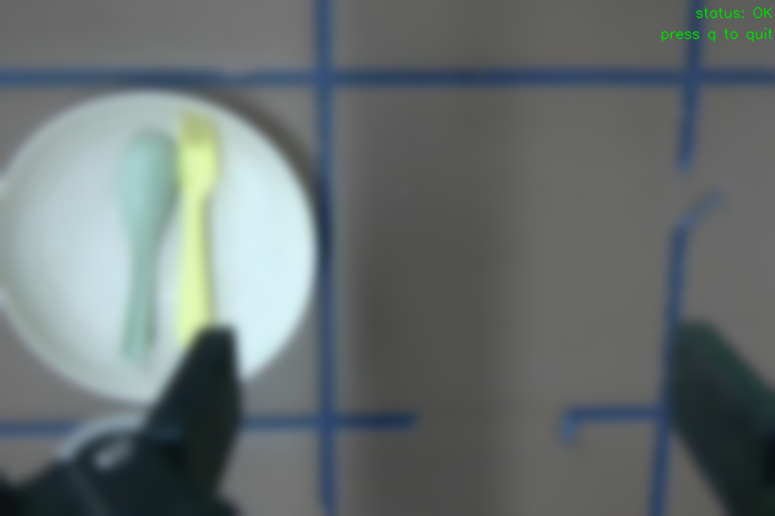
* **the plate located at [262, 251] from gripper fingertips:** 32.5 centimetres
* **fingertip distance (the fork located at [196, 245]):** 32.5 centimetres
